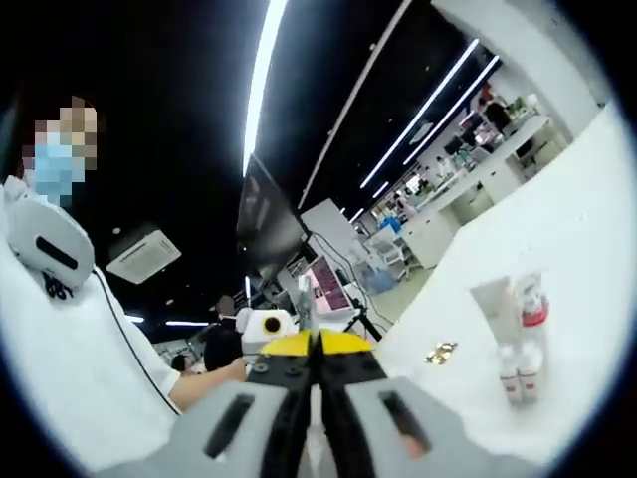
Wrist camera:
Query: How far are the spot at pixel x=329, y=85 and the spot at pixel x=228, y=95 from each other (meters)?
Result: 1.29 meters
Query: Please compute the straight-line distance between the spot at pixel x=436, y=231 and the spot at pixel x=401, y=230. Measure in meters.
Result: 0.95 meters
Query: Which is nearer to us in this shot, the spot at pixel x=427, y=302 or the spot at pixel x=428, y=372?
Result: the spot at pixel x=428, y=372
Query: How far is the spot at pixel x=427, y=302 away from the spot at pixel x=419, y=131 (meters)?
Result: 5.24 meters
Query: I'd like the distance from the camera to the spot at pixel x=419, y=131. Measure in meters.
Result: 4.37 meters
